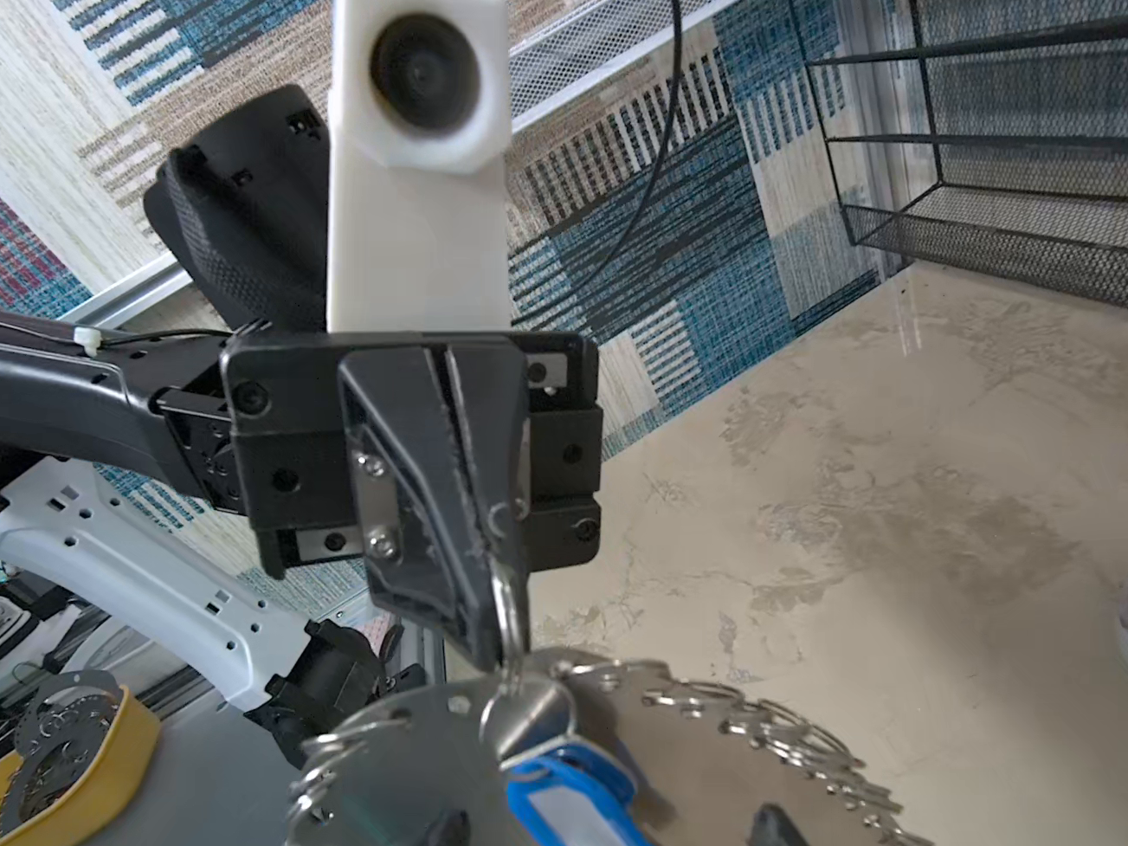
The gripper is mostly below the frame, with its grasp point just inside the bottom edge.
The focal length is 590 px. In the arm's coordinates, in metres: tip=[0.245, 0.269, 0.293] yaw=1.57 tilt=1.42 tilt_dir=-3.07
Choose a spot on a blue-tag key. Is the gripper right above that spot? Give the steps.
Blue-tag key: pixel (590, 829)
Where the gripper would land: (604, 838)
Offset right in the picture ≈ -0.004 m
Offset up in the picture ≈ 0.003 m
Picture right, in the arm's axes = (cos(yaw), sin(yaw)) = (cos(1.57), sin(1.57)) = (0.001, 1.000)
Picture up, in the arm's axes = (-sin(yaw), cos(yaw)) = (-1.000, 0.001)
Move = offset right * picture right + offset up * picture up = -0.004 * (0.001, 1.000) + 0.003 * (-1.000, 0.001) = (-0.003, -0.004) m
Goal = tip + move = (0.245, 0.269) + (-0.003, -0.004) = (0.242, 0.265) m
Distance to move = sqrt((-0.003)^2 + (-0.004)^2) = 0.005 m
Lined up (within 0.02 m)? 0.005 < 0.02, so yes
